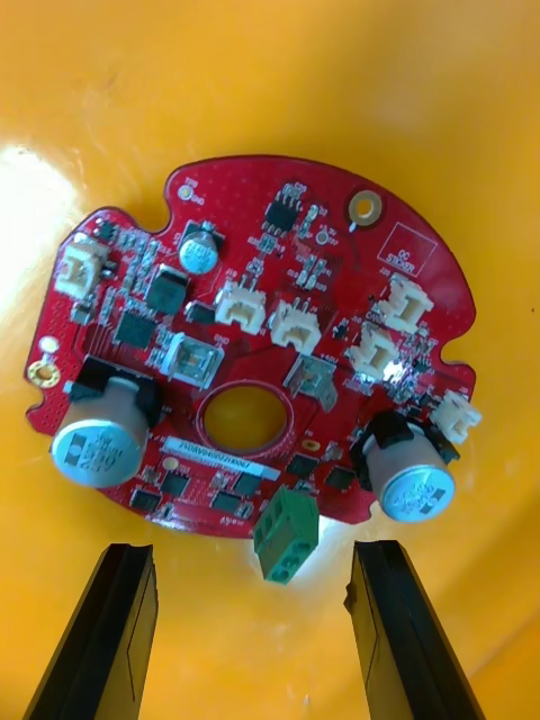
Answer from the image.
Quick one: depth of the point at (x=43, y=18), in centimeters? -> 7.5 centimeters
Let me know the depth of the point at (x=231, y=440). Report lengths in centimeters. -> 10.1 centimeters
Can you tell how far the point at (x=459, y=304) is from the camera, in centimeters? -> 8.9 centimeters
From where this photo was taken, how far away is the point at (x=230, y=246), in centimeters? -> 8.0 centimeters
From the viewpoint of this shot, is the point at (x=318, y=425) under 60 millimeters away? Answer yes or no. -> no
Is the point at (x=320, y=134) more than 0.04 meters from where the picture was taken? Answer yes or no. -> yes
